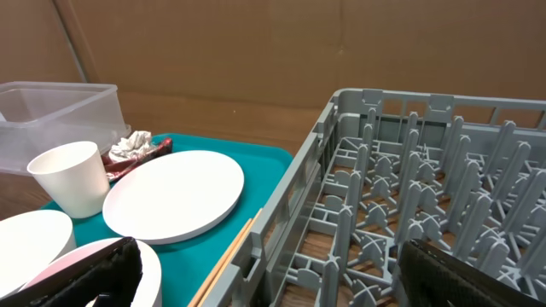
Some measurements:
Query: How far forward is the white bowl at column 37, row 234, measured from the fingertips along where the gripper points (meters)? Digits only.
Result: 0.171
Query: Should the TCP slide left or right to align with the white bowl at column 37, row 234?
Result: left
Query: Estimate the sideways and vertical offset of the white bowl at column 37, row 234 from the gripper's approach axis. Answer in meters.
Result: left: 0.267 and down: 0.144
